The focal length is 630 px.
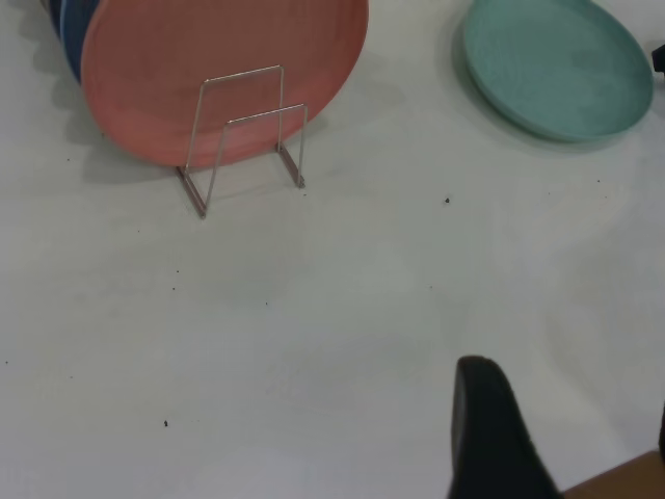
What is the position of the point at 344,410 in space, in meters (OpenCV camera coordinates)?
(0.003, 0.106, 0.442)

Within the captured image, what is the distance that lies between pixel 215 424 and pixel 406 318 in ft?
0.525

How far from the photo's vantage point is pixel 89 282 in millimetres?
444

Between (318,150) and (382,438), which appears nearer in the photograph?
(382,438)

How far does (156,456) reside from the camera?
40.3cm

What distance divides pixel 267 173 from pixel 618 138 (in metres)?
0.346

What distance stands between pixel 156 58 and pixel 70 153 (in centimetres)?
12.1

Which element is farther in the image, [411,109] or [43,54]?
[411,109]

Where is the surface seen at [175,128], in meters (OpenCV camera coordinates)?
(-0.121, -0.095, 0.472)

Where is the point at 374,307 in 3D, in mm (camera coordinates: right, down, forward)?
(27, 38, 482)

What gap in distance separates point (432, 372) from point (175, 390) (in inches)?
7.20

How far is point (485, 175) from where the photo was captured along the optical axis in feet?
1.849

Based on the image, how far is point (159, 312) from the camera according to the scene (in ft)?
1.459

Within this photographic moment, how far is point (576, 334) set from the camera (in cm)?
50.9

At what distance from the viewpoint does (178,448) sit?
0.408m

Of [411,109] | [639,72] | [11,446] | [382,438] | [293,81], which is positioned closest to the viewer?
[11,446]

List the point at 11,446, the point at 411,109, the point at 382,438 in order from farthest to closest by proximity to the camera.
1. the point at 411,109
2. the point at 382,438
3. the point at 11,446

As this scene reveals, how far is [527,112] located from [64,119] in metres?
0.404

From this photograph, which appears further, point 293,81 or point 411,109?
point 411,109

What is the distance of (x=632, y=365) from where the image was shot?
507mm

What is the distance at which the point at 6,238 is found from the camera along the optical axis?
0.445 meters

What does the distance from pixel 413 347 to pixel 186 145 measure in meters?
0.229

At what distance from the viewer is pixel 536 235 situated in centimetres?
54.5
